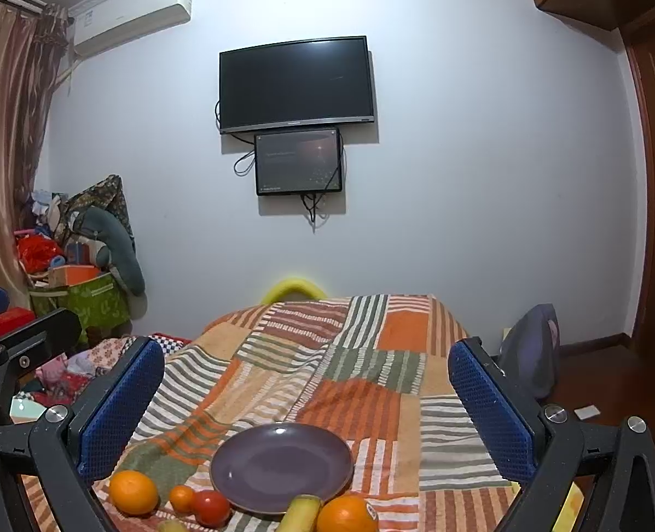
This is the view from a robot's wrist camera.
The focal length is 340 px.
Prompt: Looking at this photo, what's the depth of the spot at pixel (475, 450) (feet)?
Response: 1.3

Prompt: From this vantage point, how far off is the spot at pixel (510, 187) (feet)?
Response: 4.8

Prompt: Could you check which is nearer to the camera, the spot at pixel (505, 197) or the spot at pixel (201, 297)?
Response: spot at pixel (505, 197)

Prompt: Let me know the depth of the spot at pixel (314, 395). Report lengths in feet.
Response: 2.0

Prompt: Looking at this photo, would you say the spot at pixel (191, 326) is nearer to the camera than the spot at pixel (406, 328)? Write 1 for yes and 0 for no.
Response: 0

